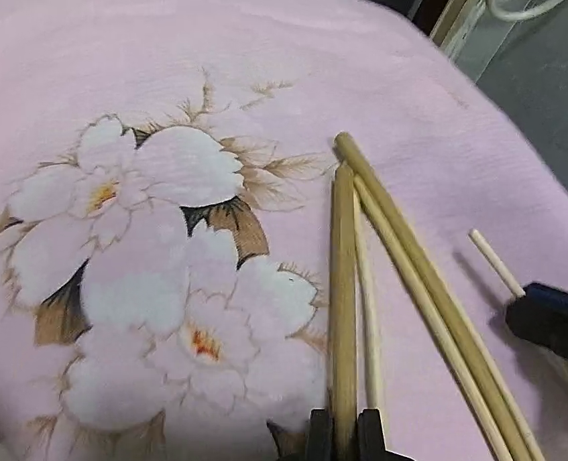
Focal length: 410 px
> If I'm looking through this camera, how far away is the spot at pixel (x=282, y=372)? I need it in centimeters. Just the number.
12.7
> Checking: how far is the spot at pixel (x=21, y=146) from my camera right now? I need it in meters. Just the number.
0.164
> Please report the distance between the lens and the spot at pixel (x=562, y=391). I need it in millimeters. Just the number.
141
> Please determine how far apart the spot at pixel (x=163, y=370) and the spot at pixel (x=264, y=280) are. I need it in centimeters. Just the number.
5.0
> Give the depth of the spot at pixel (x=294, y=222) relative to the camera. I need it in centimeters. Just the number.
17.1
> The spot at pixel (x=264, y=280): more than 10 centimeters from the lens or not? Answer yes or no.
Yes
